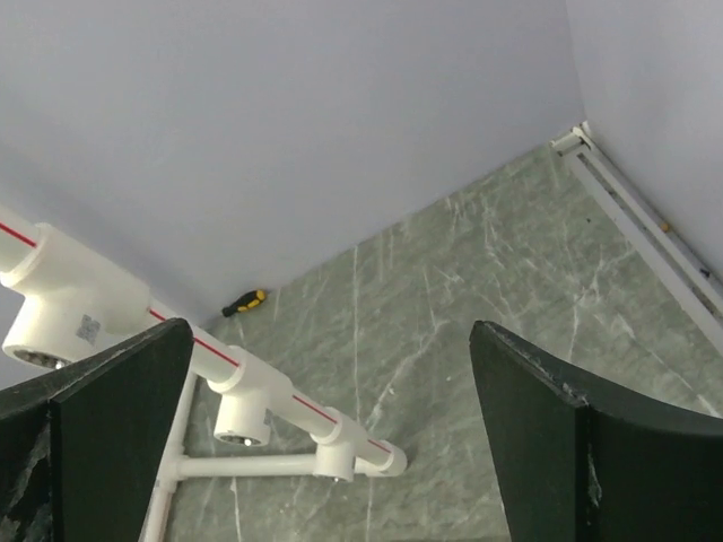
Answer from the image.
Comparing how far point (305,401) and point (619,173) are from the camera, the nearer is point (305,401).
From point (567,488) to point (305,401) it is 13 in.
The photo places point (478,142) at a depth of 28 in.
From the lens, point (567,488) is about 3 in away.
